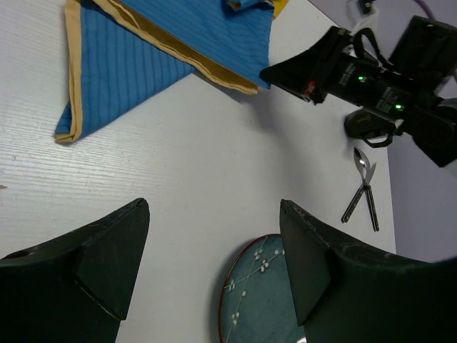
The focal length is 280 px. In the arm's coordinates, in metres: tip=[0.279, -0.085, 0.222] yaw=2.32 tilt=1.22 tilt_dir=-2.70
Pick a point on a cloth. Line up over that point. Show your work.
Cloth: pixel (132, 48)
Where the gripper would land: (100, 222)
Gap right in the picture ≈ 0.014 m
Gap up in the picture ≈ 0.219 m
Picture right, in the arm's axes = (cos(yaw), sin(yaw)) = (cos(2.32), sin(2.32)) = (-0.681, 0.732)
Picture up, in the arm's axes = (-sin(yaw), cos(yaw)) = (-0.732, -0.681)
Move = gap right * picture right + gap up * picture up = 0.014 * (-0.681, 0.732) + 0.219 * (-0.732, -0.681) = (-0.170, -0.139) m
New position = tip + move = (0.279, -0.085) + (-0.170, -0.139) = (0.109, -0.224) m
Length of the move = sqrt((-0.170)^2 + (-0.139)^2) = 0.220 m
Lined up before the move (within 0.02 m)? 0.220 >= 0.02, so no
